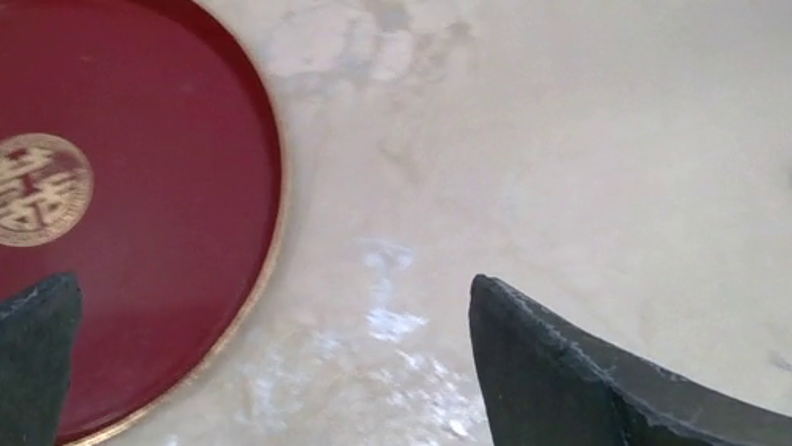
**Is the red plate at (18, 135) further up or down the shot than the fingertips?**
The red plate at (18, 135) is further up in the shot.

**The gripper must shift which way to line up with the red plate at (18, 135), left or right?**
Should be left.

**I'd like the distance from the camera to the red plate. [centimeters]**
Roughly 40.6 cm from the viewpoint.

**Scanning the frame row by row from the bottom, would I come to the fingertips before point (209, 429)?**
No.

